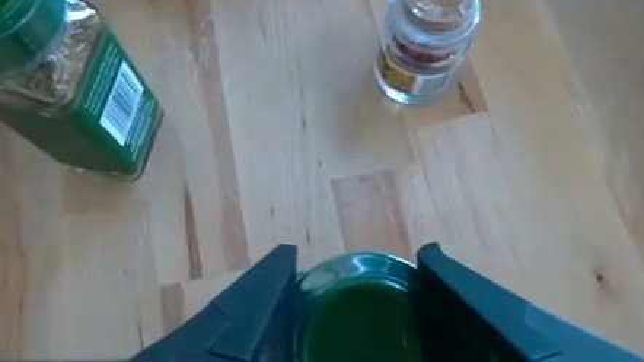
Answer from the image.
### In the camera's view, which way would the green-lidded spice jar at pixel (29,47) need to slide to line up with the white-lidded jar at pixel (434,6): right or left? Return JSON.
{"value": "right"}

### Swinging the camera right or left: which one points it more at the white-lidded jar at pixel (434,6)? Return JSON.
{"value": "right"}

